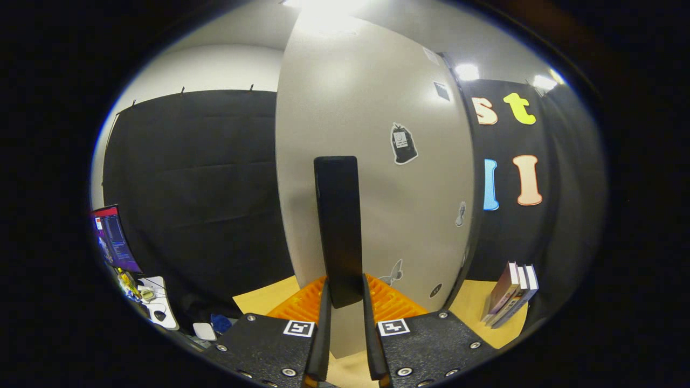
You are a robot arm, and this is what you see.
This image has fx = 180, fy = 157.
Operator: What's the depth of the door at pixel column 324, row 97 in this frame? Round it.
Robot: 13 centimeters.
Operator: What's the depth of the table at pixel column 475, row 302 in this frame? Round it.
Robot: 52 centimeters.
Operator: What's the depth of the point at column 320, row 324 in this frame? Round it.
Robot: 8 centimeters.
Operator: What's the depth of the handle at pixel column 337, row 215 in this frame? Round it.
Robot: 12 centimeters.
Operator: What's the depth of the point at column 360, row 119 in this frame? Round it.
Robot: 15 centimeters.
